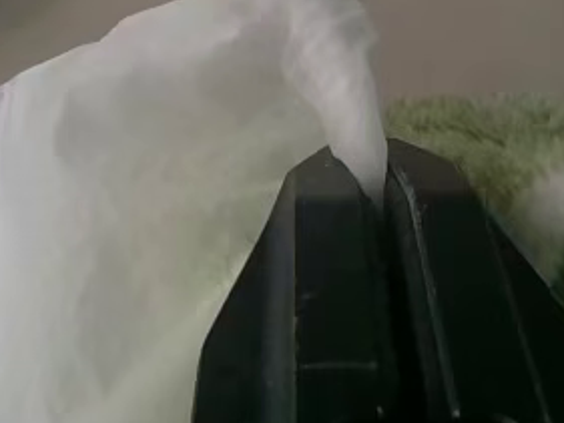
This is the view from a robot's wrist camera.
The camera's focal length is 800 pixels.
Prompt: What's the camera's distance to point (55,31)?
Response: ~33.8 centimetres

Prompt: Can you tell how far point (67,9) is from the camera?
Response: ~34.7 centimetres

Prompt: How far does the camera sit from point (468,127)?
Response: ~11.1 centimetres

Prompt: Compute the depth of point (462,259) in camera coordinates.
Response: ~6.9 centimetres

